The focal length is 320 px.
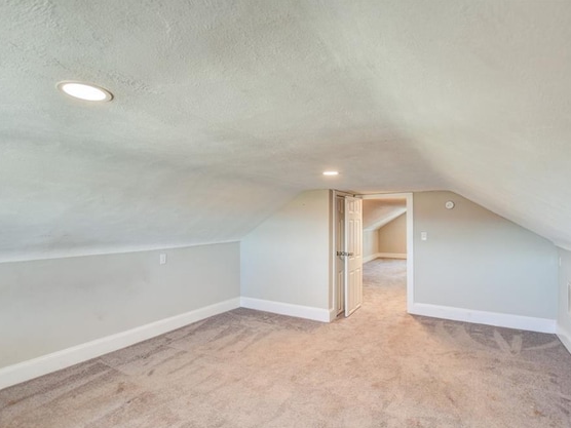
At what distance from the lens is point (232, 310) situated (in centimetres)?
474

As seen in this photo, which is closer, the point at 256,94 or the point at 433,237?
the point at 256,94

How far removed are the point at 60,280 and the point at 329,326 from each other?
2959mm

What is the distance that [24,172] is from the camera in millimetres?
1975

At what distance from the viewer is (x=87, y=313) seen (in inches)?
125

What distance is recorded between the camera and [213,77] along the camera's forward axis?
1053mm

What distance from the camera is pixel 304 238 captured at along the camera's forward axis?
4.44 m

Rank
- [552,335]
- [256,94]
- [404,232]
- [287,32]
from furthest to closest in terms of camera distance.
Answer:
[404,232] > [552,335] > [256,94] > [287,32]

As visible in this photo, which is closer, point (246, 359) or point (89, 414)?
point (89, 414)

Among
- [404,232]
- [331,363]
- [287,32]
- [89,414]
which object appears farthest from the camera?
[404,232]

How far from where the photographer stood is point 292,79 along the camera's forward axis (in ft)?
3.47

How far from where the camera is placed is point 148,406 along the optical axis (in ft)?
7.70

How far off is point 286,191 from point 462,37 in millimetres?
3475

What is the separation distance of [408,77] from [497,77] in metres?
0.23

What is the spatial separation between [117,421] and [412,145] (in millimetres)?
2621

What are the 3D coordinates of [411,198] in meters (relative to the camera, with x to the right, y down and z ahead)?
(1.79, -0.22, 4.52)

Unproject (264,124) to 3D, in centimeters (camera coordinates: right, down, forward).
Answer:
(-10, -43, 154)

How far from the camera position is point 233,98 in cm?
122

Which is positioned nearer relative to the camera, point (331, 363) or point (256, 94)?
point (256, 94)

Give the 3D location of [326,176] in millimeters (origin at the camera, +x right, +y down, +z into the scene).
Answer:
(400, -372, 3137)

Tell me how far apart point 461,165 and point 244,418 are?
7.37 ft

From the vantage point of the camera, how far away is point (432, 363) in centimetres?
299

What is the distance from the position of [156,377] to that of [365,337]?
2229mm
